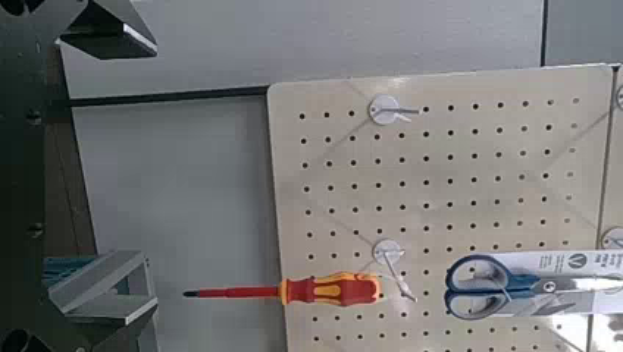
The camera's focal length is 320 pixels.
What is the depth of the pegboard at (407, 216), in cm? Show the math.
Actual size ≈ 39.1 cm
Edges: (278, 224), (598, 206)
Apparent size = √((598 − 278)² + (224 − 206)²) = 321 px
Distance from the camera = focal length × actual size ÷ apparent size = 320 × 39.1 ÷ 321 = 39.0 cm
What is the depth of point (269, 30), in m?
0.38
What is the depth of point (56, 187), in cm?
38.3
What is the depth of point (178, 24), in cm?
38.1
